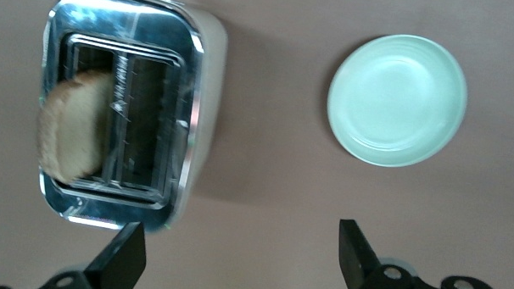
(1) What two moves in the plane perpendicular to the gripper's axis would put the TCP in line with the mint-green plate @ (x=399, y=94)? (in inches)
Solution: right by 8.3 in, then up by 1.9 in
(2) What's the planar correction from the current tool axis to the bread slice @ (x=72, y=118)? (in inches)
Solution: left by 6.5 in, then up by 1.5 in
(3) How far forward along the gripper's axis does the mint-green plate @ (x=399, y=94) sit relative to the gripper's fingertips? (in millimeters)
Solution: 333 mm
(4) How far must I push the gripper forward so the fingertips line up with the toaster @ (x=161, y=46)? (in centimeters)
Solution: 14.7 cm
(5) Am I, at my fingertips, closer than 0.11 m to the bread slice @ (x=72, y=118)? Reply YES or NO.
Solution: NO
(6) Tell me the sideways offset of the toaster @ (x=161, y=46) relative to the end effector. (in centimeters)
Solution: left by 8.5 cm
